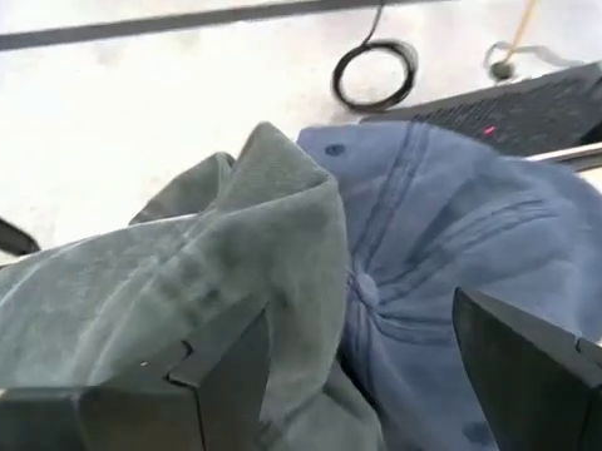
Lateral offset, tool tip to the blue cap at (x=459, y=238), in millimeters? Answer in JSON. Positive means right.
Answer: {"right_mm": 50}
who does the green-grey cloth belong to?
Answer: Can't tell from the photo.
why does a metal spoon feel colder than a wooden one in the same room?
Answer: Metal conducts heat away from your hand faster than wood does.
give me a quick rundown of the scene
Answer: A dark two-fingered gripper is over a pale surface, with a grey-green cloth on the left and a blue cap on the right. Behind them are a coiled black cable and a dark, textured object with a small red spot. The view is slightly blurry.
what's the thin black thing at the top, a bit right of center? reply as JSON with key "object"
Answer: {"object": "coiled black cable"}
